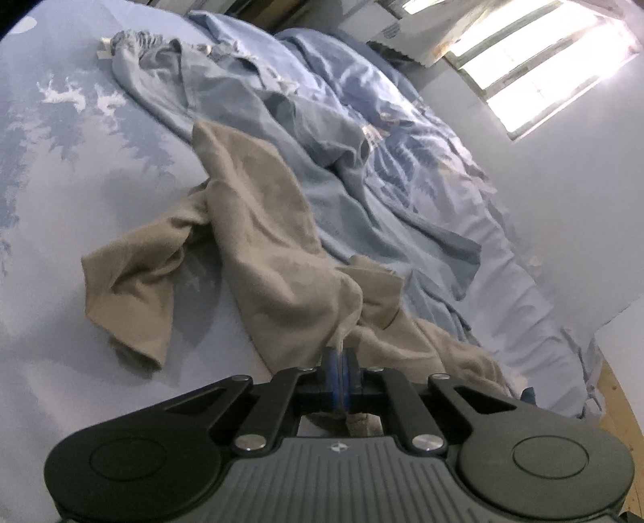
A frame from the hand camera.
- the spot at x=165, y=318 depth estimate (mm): 137
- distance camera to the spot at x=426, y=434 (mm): 63
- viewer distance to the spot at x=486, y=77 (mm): 1055
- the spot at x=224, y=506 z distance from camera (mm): 40
